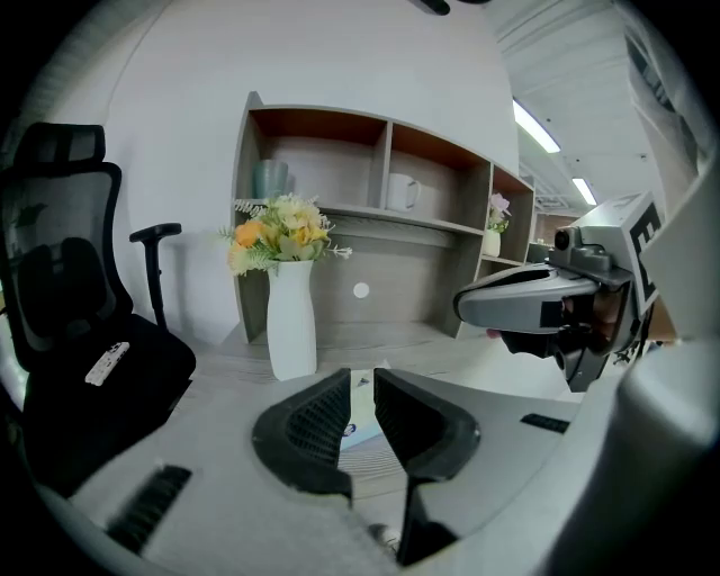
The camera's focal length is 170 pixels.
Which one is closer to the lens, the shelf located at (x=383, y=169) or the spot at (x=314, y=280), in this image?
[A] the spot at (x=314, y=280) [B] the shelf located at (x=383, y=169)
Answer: [B]
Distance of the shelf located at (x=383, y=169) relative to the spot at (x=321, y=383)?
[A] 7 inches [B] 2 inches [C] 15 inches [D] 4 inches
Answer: [C]
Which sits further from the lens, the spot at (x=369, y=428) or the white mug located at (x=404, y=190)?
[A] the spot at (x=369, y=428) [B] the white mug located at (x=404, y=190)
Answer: [B]
